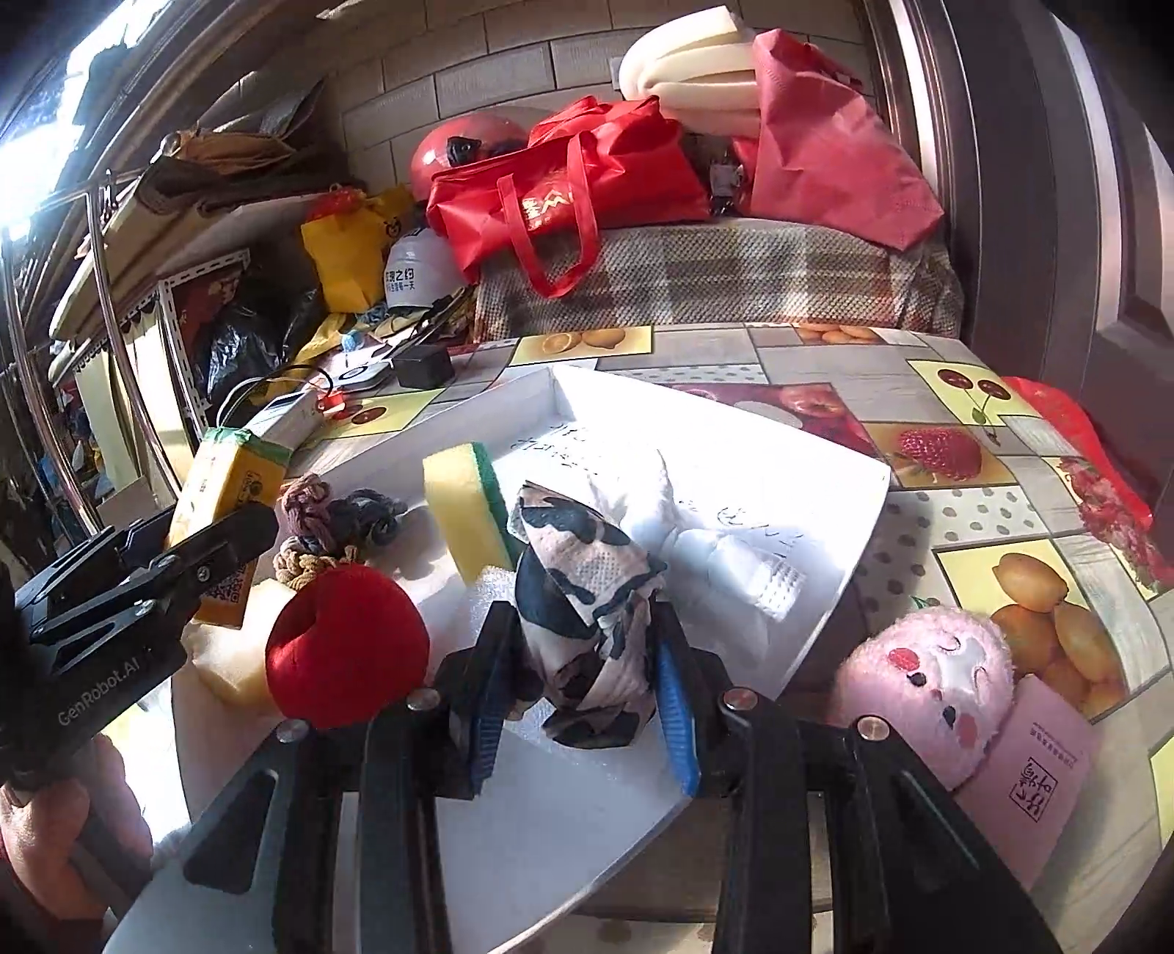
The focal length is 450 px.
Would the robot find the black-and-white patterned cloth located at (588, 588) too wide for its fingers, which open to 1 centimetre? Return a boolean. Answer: True
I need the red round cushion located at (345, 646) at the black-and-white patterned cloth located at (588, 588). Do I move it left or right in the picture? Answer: Right
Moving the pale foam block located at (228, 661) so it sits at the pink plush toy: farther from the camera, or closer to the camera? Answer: Closer
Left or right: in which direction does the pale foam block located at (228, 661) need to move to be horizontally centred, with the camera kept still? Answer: Right
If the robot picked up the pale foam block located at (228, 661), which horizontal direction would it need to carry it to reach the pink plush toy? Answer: Right
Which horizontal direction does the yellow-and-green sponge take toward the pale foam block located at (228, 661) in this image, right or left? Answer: Left
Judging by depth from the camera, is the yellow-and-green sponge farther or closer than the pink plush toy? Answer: Farther
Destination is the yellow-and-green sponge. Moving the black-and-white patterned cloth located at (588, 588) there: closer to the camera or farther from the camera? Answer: Farther
